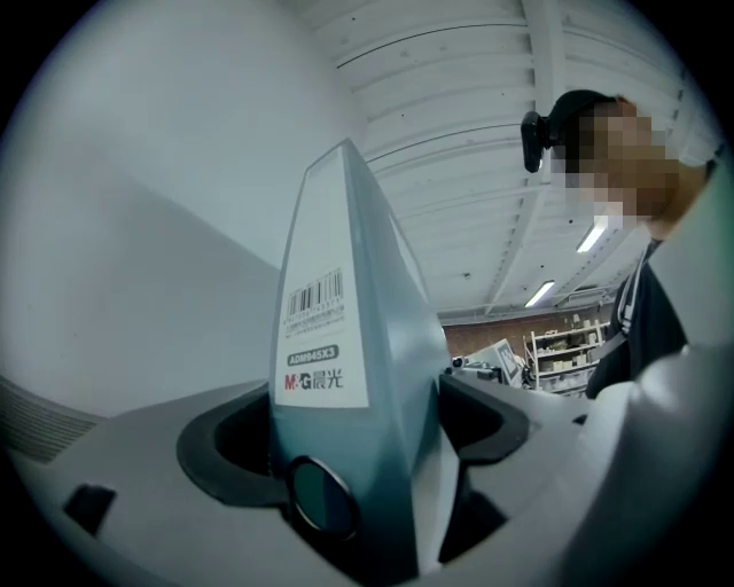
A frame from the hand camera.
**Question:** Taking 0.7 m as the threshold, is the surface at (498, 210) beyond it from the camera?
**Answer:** yes

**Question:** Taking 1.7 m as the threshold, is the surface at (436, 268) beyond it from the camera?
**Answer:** yes

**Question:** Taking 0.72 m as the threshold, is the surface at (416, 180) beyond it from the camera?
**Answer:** yes

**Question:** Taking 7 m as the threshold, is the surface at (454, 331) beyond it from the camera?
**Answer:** no

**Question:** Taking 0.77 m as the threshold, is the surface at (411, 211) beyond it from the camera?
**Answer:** yes

